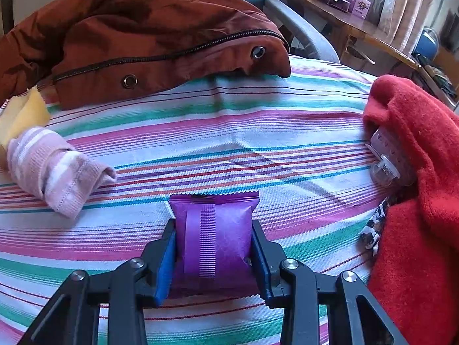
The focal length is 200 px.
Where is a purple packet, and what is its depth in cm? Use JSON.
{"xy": [212, 225], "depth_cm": 9.6}
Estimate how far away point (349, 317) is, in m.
0.042
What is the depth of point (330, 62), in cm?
25.1
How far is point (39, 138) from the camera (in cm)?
11.2
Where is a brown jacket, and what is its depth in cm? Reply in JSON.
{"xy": [123, 38], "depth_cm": 16.1}
